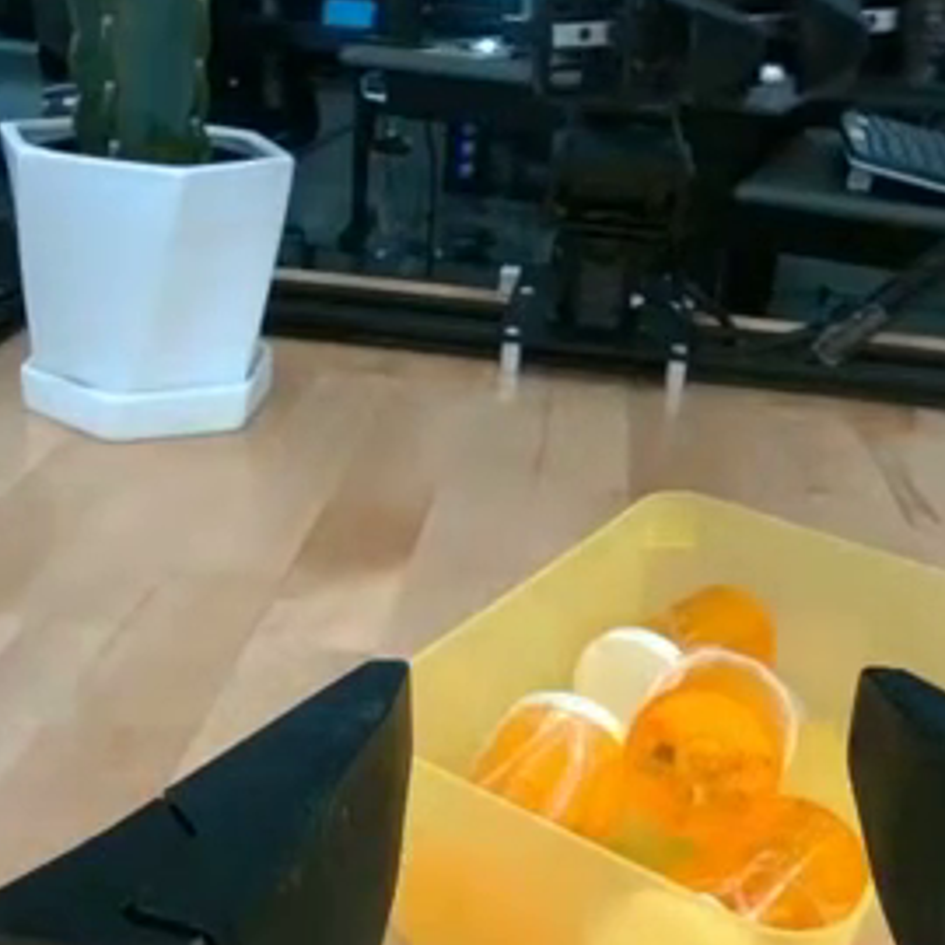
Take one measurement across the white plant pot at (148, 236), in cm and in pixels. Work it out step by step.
True size ≈ 13.8 cm
Edge pixels: (129, 440), (146, 164)
Size in the image = √((146 − 129)² + (440 − 164)²) = 277 px
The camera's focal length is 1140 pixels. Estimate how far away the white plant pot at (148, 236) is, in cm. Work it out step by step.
Depth = focal length × true size ÷ size in the image = 1140 × 13.8 ÷ 277 = 56.8 cm
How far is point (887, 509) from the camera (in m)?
0.591
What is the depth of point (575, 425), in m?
0.659
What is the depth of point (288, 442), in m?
0.591
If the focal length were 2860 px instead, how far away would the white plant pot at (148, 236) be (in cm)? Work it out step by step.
Depth = focal length × true size ÷ size in the image = 2860 × 13.8 ÷ 277 = 142.5 cm
